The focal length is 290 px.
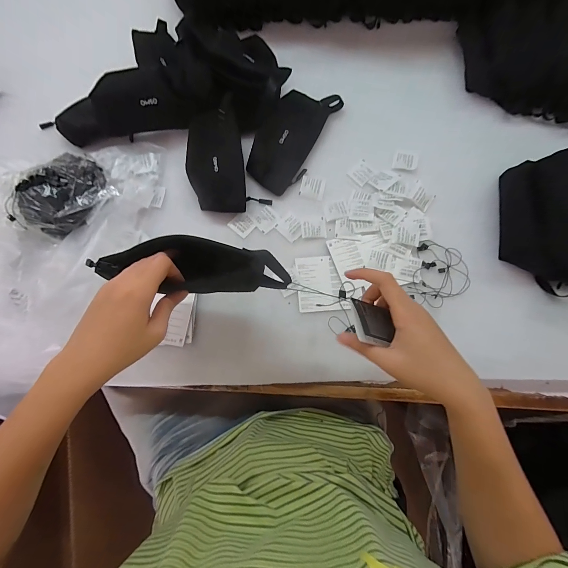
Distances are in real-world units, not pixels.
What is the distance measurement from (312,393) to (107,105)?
567 mm

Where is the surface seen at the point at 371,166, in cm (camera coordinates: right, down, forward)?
(15.3, -20.4, 49.9)

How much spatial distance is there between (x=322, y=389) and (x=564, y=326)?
360 millimetres

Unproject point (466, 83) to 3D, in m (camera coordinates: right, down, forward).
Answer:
(0.336, -0.370, 0.528)

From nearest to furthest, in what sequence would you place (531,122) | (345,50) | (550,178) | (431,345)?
(431,345)
(550,178)
(531,122)
(345,50)

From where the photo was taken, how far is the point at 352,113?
53.0cm

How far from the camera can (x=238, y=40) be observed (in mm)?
527

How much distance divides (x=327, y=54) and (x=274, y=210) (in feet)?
1.137

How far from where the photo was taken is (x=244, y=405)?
47.6 centimetres

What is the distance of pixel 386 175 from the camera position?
0.484m

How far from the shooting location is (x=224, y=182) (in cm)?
48.6

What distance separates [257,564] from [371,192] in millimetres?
490

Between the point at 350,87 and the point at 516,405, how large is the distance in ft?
1.951

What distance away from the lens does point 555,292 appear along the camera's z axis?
1.375ft

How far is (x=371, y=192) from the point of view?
1.589 feet

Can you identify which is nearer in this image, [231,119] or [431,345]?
[431,345]

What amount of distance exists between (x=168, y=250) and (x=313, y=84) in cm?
43.6

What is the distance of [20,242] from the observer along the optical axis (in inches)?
17.57

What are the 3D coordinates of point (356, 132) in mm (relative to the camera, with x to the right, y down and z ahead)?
(132, -277, 521)

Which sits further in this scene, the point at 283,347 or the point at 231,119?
the point at 231,119

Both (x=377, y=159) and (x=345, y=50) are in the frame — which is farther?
(x=345, y=50)

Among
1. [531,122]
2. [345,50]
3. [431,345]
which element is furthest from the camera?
[345,50]

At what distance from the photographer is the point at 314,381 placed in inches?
16.97
